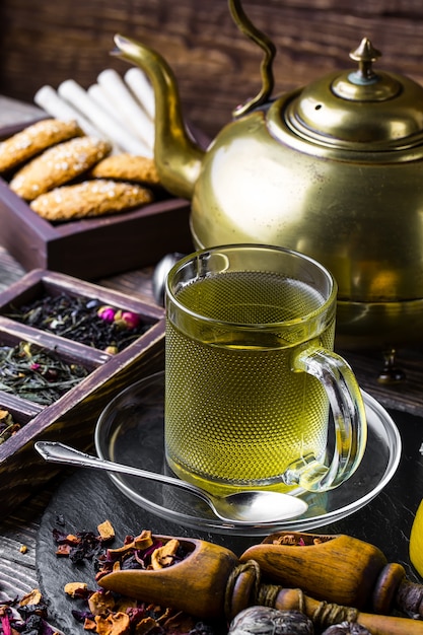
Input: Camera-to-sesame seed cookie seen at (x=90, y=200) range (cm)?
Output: roughly 86.7 cm
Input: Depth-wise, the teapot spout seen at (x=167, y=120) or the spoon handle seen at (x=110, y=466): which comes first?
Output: the spoon handle
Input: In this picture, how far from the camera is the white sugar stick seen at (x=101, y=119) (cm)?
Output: roughly 97.6 cm
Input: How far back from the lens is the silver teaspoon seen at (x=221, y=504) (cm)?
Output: roughly 65.8 cm
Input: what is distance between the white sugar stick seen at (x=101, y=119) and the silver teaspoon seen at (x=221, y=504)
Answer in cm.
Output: roughly 39.3 cm
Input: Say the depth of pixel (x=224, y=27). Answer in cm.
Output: roughly 111.1 cm
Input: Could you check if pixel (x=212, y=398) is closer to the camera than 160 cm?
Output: yes
